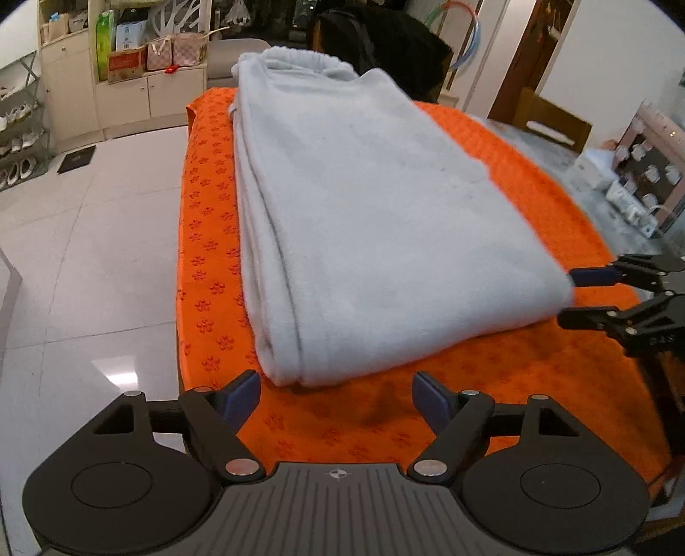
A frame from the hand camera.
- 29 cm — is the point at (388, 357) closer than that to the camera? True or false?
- true
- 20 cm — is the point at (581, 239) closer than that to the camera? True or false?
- false
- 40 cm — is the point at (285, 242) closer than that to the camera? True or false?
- true
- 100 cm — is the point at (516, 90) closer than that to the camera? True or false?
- false
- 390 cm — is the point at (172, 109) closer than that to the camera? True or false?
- true
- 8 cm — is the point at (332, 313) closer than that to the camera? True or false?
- false
